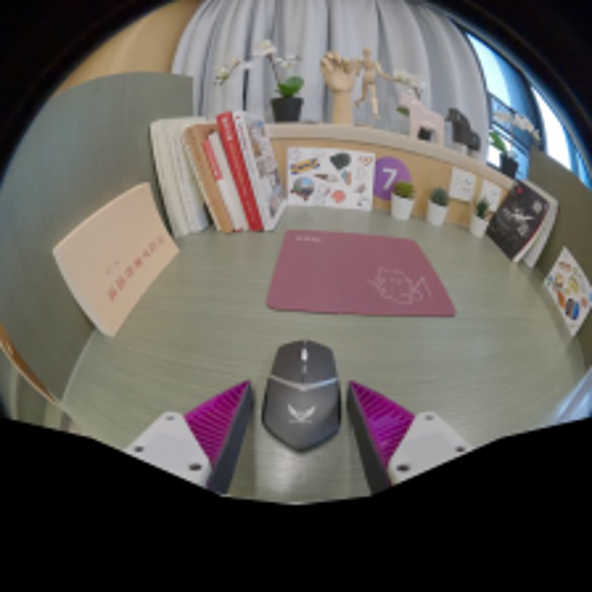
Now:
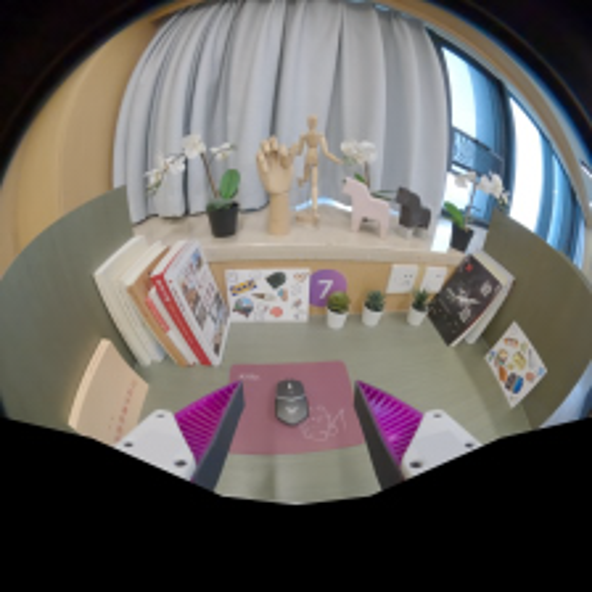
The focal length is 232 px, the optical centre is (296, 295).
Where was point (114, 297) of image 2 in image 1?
[167, 146]
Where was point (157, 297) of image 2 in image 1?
[217, 138]
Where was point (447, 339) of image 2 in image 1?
[510, 254]
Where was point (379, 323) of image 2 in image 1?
[443, 225]
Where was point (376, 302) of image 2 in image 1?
[441, 197]
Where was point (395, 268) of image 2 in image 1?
[455, 171]
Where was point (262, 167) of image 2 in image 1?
[327, 67]
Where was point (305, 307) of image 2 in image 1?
[369, 195]
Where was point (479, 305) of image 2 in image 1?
[534, 220]
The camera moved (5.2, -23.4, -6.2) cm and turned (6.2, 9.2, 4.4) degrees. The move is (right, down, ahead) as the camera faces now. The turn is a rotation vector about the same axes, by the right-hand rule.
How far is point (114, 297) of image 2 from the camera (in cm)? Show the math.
In image 1: (167, 146)
Lens distortion: too large to triangulate
Depth ≈ 36.0 cm
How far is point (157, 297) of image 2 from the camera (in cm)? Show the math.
In image 1: (217, 138)
Lens distortion: too large to triangulate
Depth ≈ 38.6 cm
